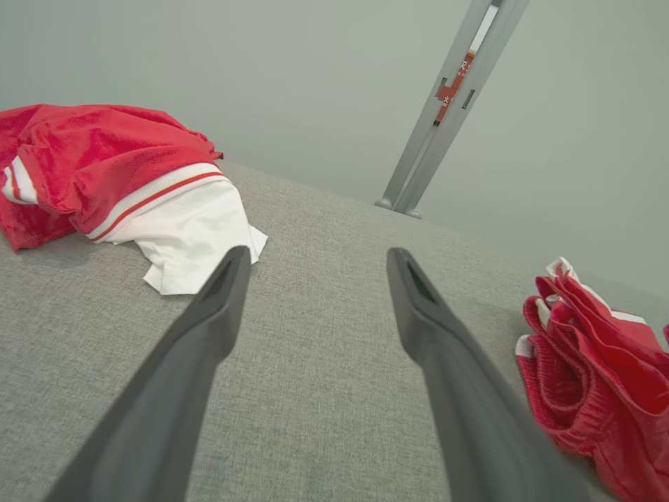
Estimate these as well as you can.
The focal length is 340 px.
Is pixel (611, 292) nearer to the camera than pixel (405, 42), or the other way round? pixel (611, 292)
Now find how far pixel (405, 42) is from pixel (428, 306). 63.1 cm
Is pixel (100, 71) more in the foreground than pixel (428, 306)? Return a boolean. false
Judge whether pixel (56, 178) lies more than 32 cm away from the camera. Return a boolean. false
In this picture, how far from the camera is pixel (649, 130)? 64.8 cm
